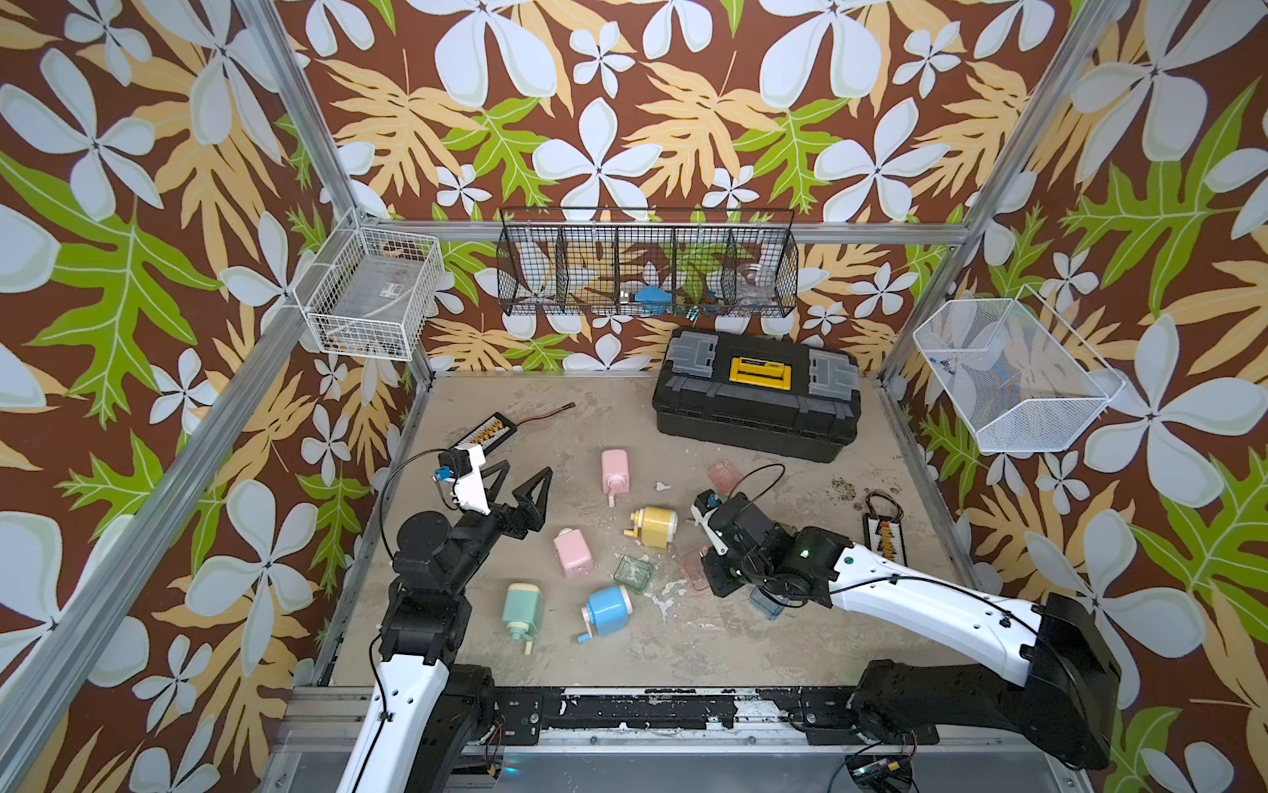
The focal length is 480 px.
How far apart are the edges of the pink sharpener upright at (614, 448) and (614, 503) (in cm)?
11.4
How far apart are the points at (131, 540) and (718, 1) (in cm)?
98.8
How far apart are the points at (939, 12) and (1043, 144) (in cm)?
29.1
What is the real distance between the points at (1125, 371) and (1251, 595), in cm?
28.4
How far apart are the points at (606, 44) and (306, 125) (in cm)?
50.4
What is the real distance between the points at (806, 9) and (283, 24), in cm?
76.4
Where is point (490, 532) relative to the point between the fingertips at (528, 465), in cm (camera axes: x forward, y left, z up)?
-8.4, 3.2, -8.0
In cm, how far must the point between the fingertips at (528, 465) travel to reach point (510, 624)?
28.0
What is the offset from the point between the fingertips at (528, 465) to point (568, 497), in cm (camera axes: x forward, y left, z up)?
29.9, -2.0, -9.4
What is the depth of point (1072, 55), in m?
0.723
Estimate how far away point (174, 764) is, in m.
0.566
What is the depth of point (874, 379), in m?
1.253
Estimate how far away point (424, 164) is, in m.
0.862
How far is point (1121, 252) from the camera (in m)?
0.657
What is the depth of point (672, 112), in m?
0.795
